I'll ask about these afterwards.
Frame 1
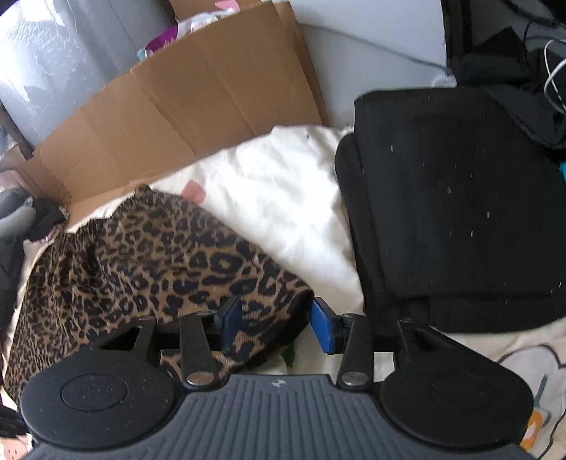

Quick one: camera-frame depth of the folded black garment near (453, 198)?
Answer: 189 millimeters.
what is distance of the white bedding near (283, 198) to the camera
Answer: 290 millimeters.
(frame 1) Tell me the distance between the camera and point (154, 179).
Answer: 483 millimeters.
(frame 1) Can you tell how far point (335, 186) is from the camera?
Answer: 262 millimeters.
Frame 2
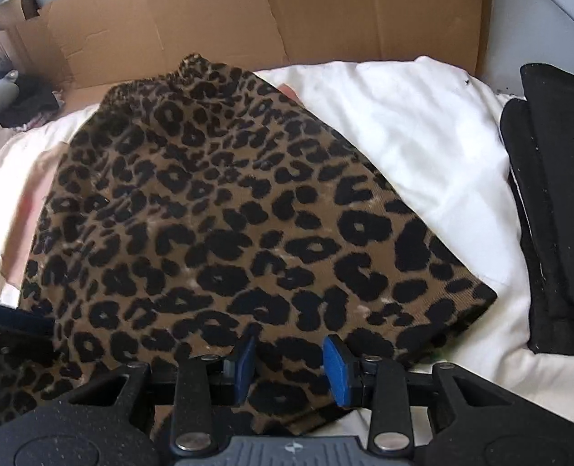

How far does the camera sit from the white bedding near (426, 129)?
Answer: 249 millimeters.
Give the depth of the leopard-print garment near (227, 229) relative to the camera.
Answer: 211 millimeters.
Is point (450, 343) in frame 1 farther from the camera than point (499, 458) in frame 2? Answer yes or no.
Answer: Yes.
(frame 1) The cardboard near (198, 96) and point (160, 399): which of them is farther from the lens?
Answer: The cardboard near (198, 96).
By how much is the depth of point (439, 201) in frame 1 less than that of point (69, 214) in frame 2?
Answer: 43 millimeters.
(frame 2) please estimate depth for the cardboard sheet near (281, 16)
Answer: 352 millimeters.
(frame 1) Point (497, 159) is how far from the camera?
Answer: 190 millimeters.
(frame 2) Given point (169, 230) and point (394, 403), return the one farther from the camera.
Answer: Point (169, 230).
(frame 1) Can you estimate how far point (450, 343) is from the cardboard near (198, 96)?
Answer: 400 millimeters.
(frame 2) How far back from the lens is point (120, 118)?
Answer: 302 millimeters.
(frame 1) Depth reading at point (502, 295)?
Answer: 144 millimeters.
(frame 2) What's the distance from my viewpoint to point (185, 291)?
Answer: 192 millimeters.
